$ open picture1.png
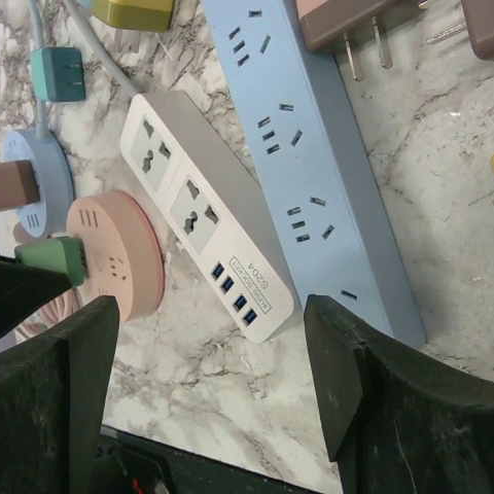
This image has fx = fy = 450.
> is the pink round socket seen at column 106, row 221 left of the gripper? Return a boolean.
True
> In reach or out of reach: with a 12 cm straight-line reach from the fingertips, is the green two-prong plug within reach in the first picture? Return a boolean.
False
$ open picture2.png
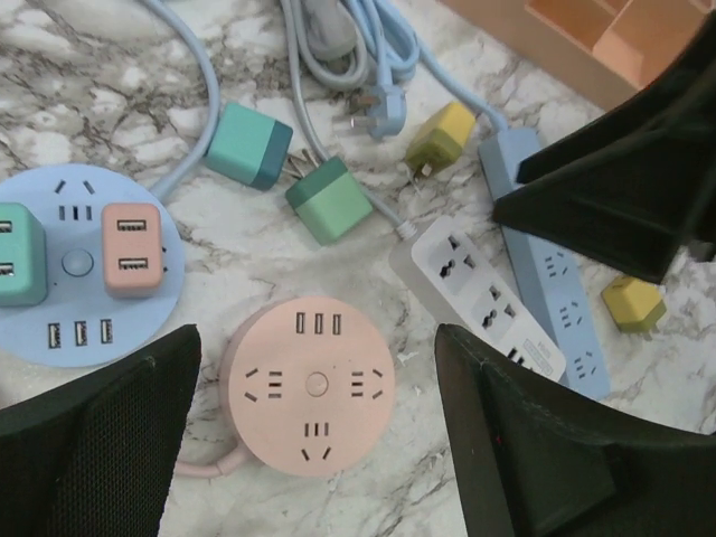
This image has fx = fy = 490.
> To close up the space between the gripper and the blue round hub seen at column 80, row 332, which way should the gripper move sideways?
Left
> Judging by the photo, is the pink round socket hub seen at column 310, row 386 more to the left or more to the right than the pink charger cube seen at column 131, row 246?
Right
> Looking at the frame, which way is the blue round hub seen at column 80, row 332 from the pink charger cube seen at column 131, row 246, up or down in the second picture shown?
Down
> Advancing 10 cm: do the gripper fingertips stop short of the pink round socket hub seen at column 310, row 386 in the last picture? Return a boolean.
False
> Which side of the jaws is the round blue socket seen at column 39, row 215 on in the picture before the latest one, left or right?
Left
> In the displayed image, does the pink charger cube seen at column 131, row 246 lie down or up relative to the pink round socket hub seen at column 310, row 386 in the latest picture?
Up
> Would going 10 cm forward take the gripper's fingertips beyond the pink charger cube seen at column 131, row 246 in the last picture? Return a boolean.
True
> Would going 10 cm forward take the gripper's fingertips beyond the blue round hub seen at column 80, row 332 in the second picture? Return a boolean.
True
